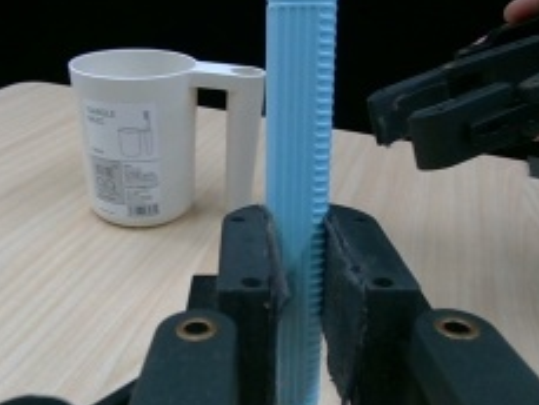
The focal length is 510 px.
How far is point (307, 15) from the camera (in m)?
0.078
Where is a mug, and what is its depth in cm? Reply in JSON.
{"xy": [137, 85], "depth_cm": 28.0}
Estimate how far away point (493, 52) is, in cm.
23.3
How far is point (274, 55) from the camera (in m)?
0.081
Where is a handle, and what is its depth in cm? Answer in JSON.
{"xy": [238, 78], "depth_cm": 29.4}
